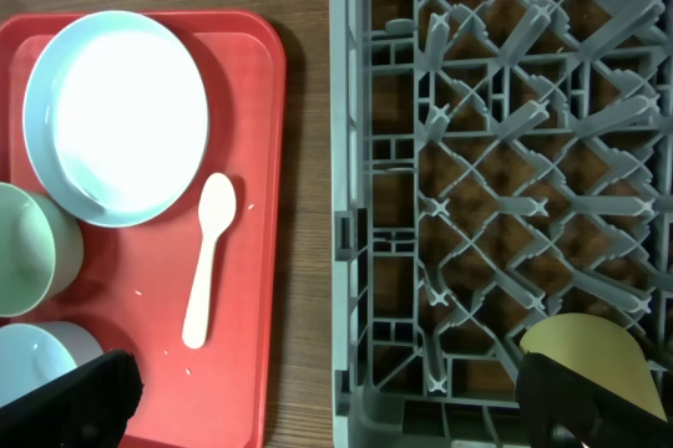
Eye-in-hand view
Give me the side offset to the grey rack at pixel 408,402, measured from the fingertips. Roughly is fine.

Roughly 6 centimeters right for the grey rack at pixel 408,402.

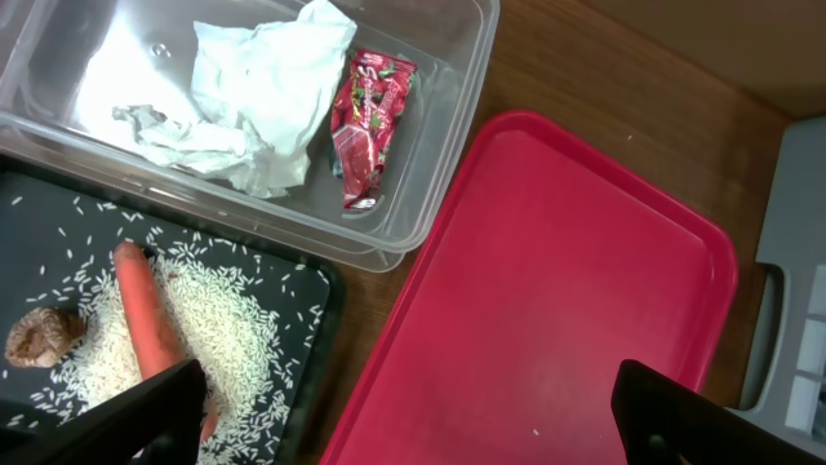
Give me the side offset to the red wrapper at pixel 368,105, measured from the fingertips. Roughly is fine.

Roughly 3 centimeters left for the red wrapper at pixel 368,105.

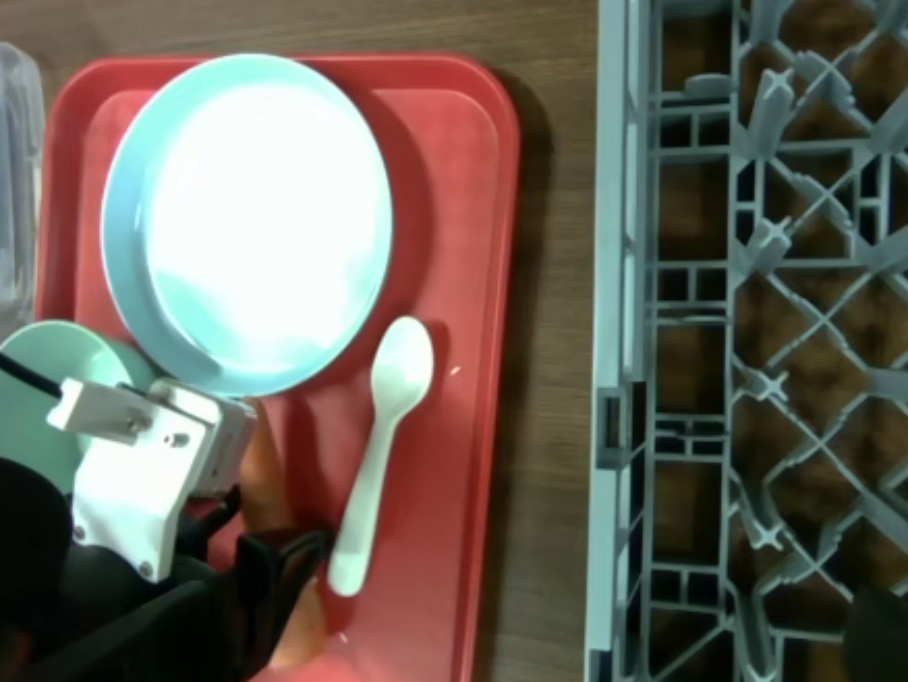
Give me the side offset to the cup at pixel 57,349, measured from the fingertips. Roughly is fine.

Roughly 28 centimeters left for the cup at pixel 57,349.

